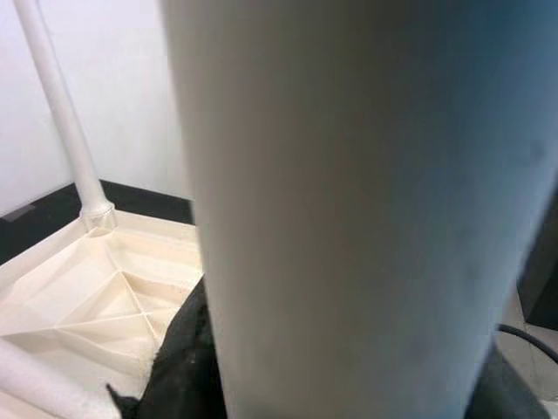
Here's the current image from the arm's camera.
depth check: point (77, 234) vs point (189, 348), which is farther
Point (77, 234), I'd say.

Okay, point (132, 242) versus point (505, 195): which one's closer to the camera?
point (505, 195)

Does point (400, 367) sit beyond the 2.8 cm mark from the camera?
yes

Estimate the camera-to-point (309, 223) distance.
5.3 cm, roughly.

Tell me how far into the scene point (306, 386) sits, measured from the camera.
Roughly 6.3 cm.

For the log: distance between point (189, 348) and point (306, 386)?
Close to 2.3 cm.

